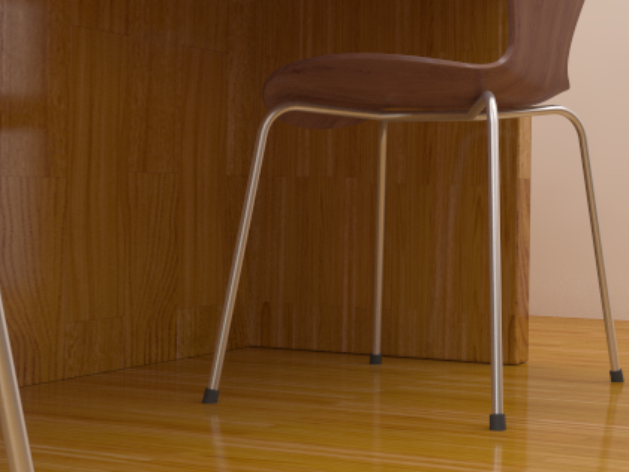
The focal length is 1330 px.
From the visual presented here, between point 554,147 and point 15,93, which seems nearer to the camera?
point 15,93

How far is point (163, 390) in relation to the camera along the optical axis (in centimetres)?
165

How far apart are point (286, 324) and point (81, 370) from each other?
0.40m

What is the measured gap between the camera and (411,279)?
77.4 inches

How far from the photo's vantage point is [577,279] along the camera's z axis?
2.63 meters

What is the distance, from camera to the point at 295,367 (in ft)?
6.11

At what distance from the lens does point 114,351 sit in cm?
183

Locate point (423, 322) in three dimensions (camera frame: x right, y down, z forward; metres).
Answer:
(0.16, 0.13, 1.96)

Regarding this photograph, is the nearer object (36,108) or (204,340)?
(36,108)

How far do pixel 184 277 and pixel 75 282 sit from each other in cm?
24

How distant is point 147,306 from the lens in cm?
189

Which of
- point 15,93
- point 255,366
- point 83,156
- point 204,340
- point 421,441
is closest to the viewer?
point 421,441

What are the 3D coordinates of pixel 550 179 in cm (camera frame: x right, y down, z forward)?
(48, -11, 265)

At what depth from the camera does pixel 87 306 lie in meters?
1.78

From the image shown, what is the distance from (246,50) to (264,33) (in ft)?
0.13

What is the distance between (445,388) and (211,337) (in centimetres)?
48

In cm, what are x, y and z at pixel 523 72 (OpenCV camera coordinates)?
(24, -19, 152)

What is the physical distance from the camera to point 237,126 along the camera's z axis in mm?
2066

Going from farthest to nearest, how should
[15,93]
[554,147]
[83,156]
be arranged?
[554,147]
[83,156]
[15,93]

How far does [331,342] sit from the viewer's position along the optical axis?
2.04m

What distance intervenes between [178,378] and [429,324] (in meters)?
0.40

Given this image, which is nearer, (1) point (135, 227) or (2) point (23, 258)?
(2) point (23, 258)

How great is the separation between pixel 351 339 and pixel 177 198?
1.11ft
